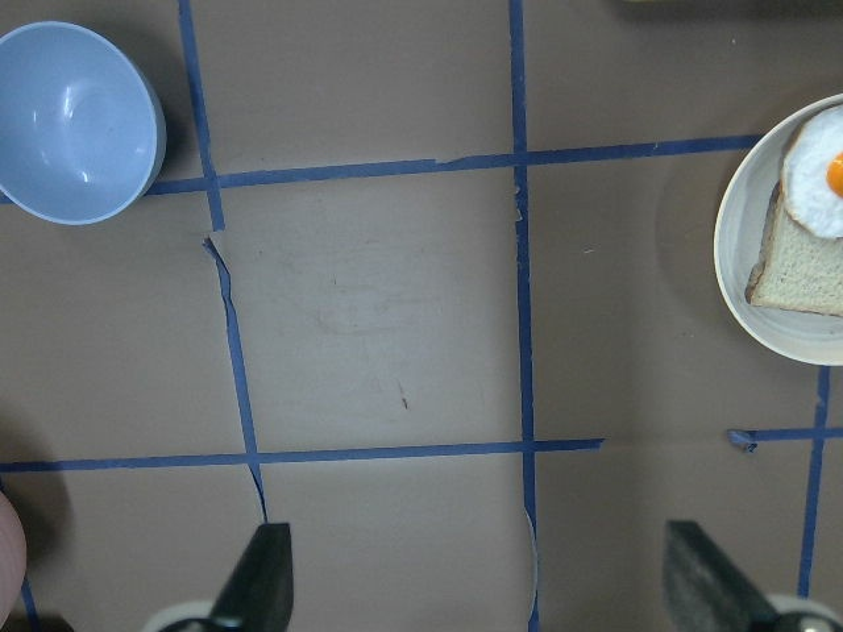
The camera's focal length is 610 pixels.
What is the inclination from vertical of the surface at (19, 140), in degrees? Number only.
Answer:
38
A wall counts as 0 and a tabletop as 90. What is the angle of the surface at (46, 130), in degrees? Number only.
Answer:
64
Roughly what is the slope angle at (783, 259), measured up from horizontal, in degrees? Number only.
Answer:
2
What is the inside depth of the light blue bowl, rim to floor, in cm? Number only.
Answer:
4.1
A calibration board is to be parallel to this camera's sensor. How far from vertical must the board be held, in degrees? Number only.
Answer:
76
